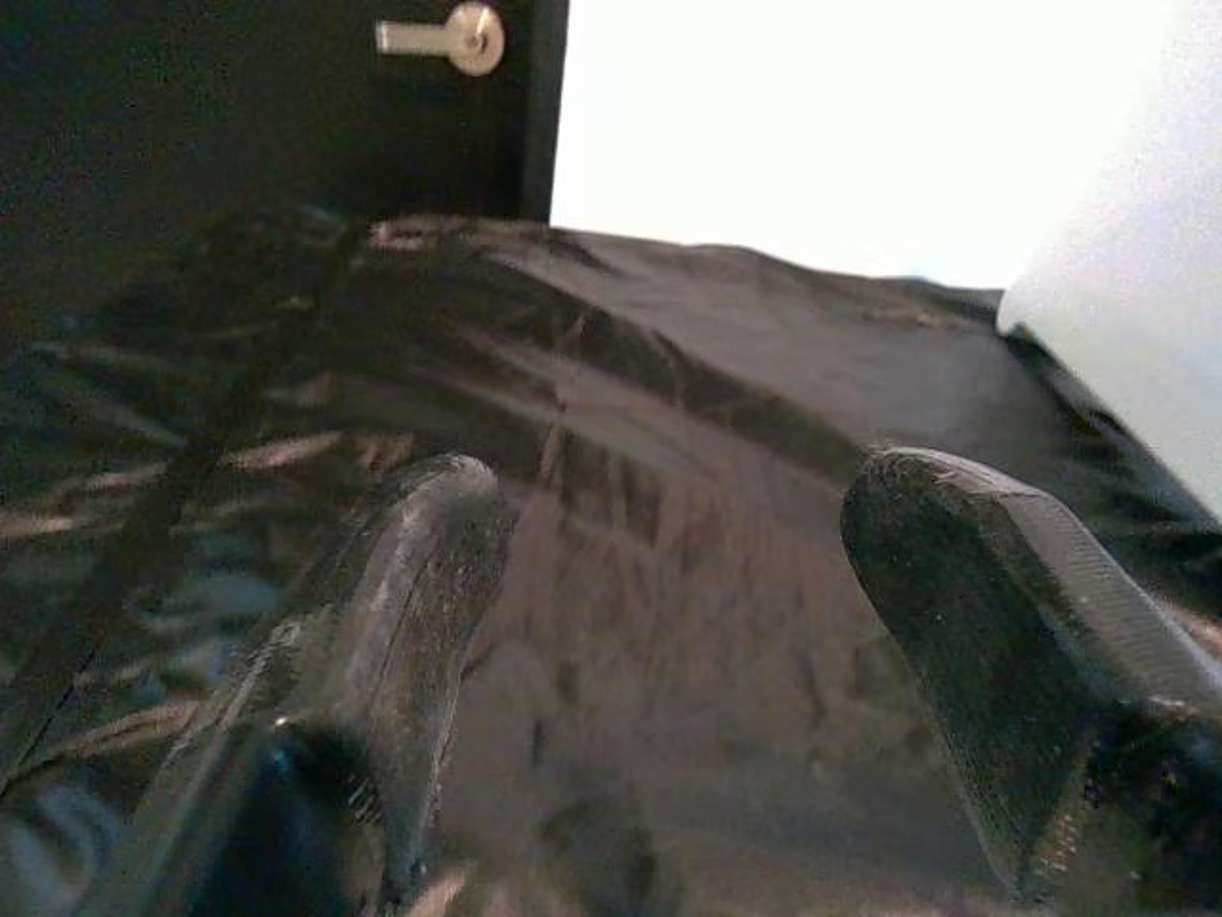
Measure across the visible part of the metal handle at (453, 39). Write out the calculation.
True span ≈ 11.9 cm
Edge pixels: (377, 39), (505, 39)
Span in pixels = 505 - 377 = 128 px
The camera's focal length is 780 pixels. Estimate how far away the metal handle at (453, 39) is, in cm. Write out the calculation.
Distance from the camera = focal length · true span / span in pixels = 780 · 11.9 / 128 = 72.5 cm
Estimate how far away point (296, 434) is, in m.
0.335
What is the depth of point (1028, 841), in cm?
6.8
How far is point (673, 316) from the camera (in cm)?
52.5
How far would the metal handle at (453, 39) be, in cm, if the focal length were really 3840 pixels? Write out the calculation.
Distance from the camera = focal length · true span / span in pixels = 3840 · 11.9 / 128 = 357.0 cm
